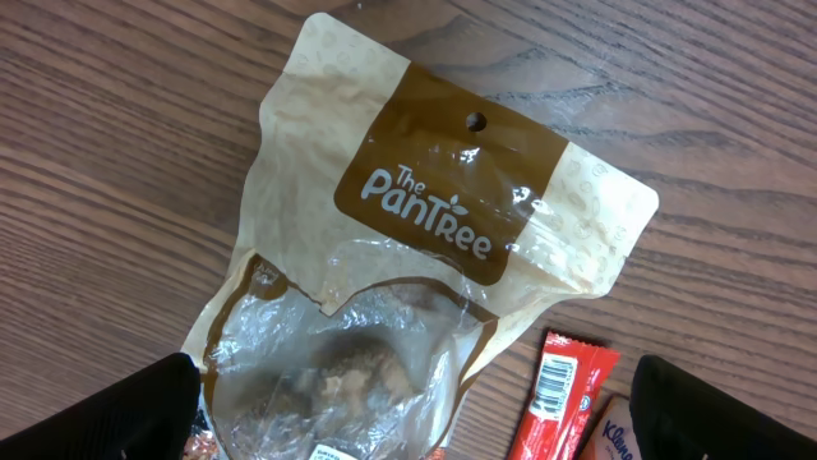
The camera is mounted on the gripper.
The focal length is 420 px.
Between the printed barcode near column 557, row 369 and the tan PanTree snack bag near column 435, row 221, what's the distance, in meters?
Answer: 0.095 m
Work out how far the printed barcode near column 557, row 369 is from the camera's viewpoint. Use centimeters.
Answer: 18.9 cm
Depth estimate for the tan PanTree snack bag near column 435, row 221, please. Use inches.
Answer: 6.1 in
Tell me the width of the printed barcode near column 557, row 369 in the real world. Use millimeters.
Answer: 15 mm
